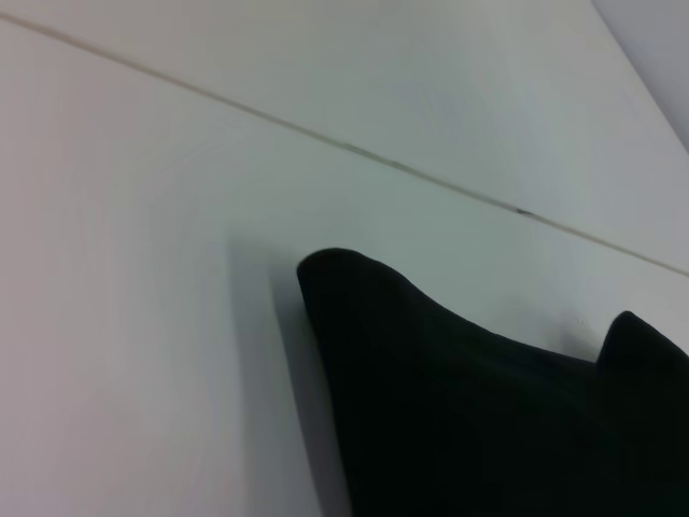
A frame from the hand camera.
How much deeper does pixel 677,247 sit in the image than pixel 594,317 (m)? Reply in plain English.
Roughly 0.172 metres farther from the camera.

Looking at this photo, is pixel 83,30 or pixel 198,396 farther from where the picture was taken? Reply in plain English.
Pixel 83,30 is further.

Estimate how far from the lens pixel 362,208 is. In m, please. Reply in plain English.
Estimated at 0.303 metres.

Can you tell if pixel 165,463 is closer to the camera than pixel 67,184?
yes

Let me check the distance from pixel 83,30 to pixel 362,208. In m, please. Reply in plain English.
Close to 0.135 metres.

